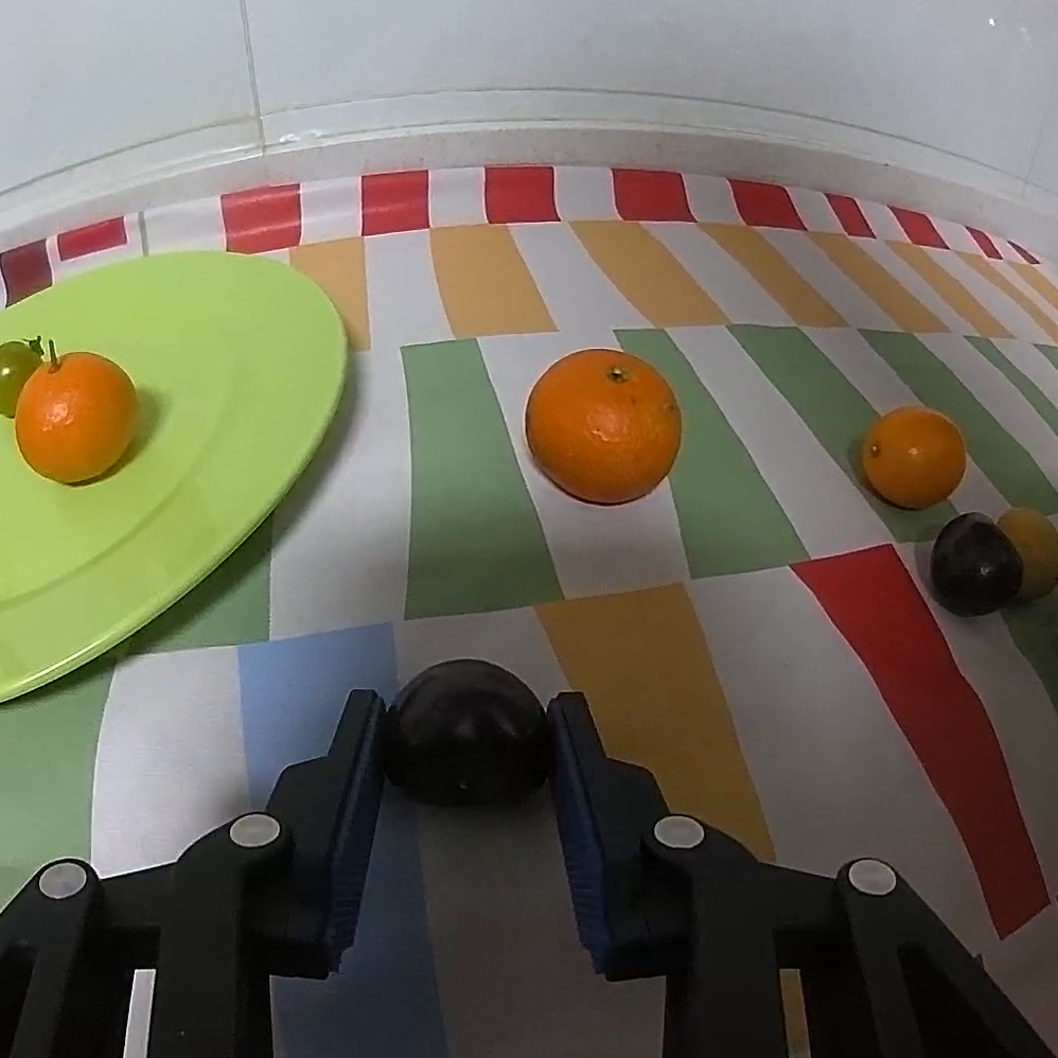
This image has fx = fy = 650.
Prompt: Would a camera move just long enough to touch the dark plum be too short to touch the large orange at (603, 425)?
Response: yes

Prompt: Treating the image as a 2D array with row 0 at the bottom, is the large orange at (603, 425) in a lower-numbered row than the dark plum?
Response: no

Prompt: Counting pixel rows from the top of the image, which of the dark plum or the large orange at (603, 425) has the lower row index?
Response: the large orange

